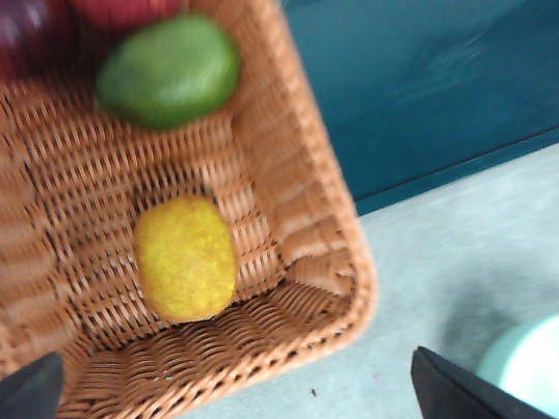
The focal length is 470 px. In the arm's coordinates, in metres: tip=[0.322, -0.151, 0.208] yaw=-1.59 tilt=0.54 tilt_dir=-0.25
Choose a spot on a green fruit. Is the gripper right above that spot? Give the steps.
Green fruit: at (169, 70)
Going straight down, the gripper lands at: (208, 344)
Error right in the picture ≈ -0.023 m
Error up in the picture ≈ 0.145 m
Picture right, in the arm's axes = (cos(yaw), sin(yaw)) = (cos(-1.59), sin(-1.59)) = (-0.019, -1.000)
Picture up, in the arm's axes = (-sin(yaw), cos(yaw)) = (1.000, -0.019)
Move = error right · picture right + error up · picture up = -0.023 · (-0.019, -1.000) + 0.145 · (1.000, -0.019) = (0.145, 0.020) m
Goal = tip + move = (0.322, -0.151) + (0.145, 0.020) = (0.467, -0.131) m
Distance to move = √(0.145² + 0.020²) = 0.146 m
Lined up (within 0.02 m)? 0.146 ≥ 0.02, so no
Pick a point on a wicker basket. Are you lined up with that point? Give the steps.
Wicker basket: at (315, 223)
Going straight down, the gripper lands at: (208, 344)
Error right in the picture ≈ 0.060 m
Error up in the picture ≈ 0.067 m
Picture right, in the arm's axes = (cos(yaw), sin(yaw)) = (cos(-1.59), sin(-1.59)) = (-0.019, -1.000)
Picture up, in the arm's axes = (-sin(yaw), cos(yaw)) = (1.000, -0.019)
Move = error right · picture right + error up · picture up = 0.060 · (-0.019, -1.000) + 0.067 · (1.000, -0.019) = (0.066, -0.061) m
Goal = tip + move = (0.322, -0.151) + (0.066, -0.061) = (0.388, -0.212) m
Distance to move = √(0.066² + (-0.061)²) = 0.090 m
Lined up (within 0.02 m)? 0.090 ≥ 0.02, so no
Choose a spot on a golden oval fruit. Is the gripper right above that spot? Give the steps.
Golden oval fruit: at (185, 259)
Going straight down, the gripper lands at: (208, 344)
Error right in the picture ≈ -0.014 m
Error up in the picture ≈ 0.045 m
Picture right, in the arm's axes = (cos(yaw), sin(yaw)) = (cos(-1.59), sin(-1.59)) = (-0.019, -1.000)
Picture up, in the arm's axes = (-sin(yaw), cos(yaw)) = (1.000, -0.019)
Move = error right · picture right + error up · picture up = -0.014 · (-0.019, -1.000) + 0.045 · (1.000, -0.019) = (0.045, 0.013) m
Goal = tip + move = (0.322, -0.151) + (0.045, 0.013) = (0.367, -0.138) m
Distance to move = √(0.045² + 0.013²) = 0.047 m
Lined up (within 0.02 m)? 0.047 ≥ 0.02, so no
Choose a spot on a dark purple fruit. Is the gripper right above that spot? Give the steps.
Dark purple fruit: at (7, 26)
Going straight down, the gripper lands at: (208, 344)
Error right in the picture ≈ -0.103 m
Error up in the picture ≈ 0.159 m
Picture right, in the arm's axes = (cos(yaw), sin(yaw)) = (cos(-1.59), sin(-1.59)) = (-0.019, -1.000)
Picture up, in the arm's axes = (-sin(yaw), cos(yaw)) = (1.000, -0.019)
Move = error right · picture right + error up · picture up = -0.103 · (-0.019, -1.000) + 0.159 · (1.000, -0.019) = (0.161, 0.100) m
Goal = tip + move = (0.322, -0.151) + (0.161, 0.100) = (0.483, -0.051) m
Distance to move = √(0.161² + 0.100²) = 0.190 m
Lined up (within 0.02 m)? 0.190 ≥ 0.02, so no
